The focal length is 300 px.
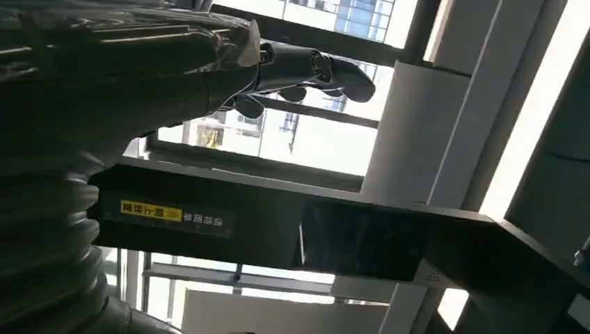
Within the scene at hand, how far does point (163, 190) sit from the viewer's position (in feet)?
1.489

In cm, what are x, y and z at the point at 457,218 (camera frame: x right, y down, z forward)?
(25.3, 8.2, 47.6)

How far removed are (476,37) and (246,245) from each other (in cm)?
185.9

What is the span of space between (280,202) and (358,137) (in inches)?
66.20

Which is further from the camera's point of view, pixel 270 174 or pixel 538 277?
pixel 270 174

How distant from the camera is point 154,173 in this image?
44.7 cm

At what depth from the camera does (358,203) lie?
47.5 cm

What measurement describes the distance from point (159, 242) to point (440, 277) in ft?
1.554

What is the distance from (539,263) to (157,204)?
54.8cm

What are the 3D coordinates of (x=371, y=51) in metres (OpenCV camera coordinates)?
(0.435, -0.709, 1.802)

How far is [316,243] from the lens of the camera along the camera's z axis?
0.488 metres

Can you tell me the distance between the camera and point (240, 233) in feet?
1.573

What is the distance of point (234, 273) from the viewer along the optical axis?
179.1 cm

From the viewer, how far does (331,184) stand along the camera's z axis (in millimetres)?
2092

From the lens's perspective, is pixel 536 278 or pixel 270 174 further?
pixel 270 174

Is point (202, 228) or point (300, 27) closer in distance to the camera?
point (202, 228)

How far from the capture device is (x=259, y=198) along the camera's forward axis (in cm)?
46.4

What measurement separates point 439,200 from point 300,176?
0.904 meters

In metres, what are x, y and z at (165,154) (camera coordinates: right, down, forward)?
(-0.942, -0.099, 2.072)

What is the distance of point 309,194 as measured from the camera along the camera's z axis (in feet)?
1.535

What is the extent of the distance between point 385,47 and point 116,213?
1.750m
